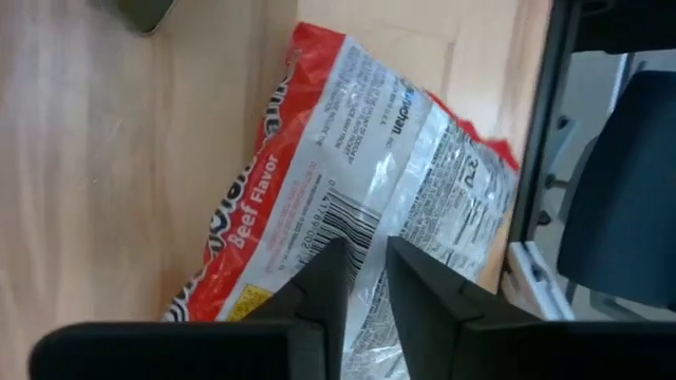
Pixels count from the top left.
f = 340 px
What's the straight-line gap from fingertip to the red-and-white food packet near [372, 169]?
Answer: 2.9 cm
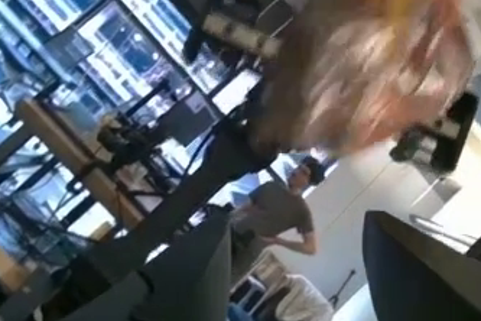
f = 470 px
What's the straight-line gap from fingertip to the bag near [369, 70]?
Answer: 4.4 cm
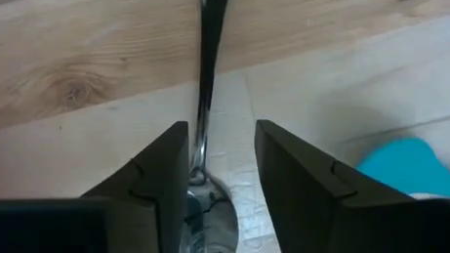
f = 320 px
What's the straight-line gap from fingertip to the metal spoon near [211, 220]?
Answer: 4.7 cm
